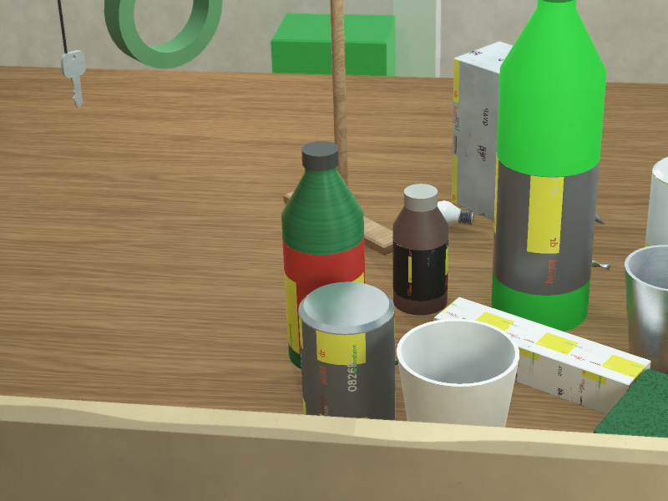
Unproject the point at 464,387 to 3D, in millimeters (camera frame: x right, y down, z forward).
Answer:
(91, 95, 895)

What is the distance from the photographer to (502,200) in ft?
3.65

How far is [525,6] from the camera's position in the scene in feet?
11.95

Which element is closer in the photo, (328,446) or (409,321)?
(328,446)

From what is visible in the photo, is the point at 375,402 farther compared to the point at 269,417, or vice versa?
the point at 375,402

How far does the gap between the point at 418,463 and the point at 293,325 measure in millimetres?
507

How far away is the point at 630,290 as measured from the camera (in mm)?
1054

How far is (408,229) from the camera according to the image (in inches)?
45.06

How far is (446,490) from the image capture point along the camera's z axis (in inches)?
23.55

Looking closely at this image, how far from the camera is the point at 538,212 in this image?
108.9cm

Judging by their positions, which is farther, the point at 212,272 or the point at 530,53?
the point at 212,272

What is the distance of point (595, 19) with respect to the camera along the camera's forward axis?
363.6cm

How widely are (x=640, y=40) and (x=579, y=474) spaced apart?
3235 millimetres

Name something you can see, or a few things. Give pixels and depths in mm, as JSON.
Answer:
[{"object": "key", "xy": [74, 73], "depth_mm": 1059}]

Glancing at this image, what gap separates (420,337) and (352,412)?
8.3cm

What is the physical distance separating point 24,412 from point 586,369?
1.774ft

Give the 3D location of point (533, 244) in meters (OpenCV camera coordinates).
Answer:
(0.172, -0.005, 1.105)

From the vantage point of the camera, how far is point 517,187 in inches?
42.88
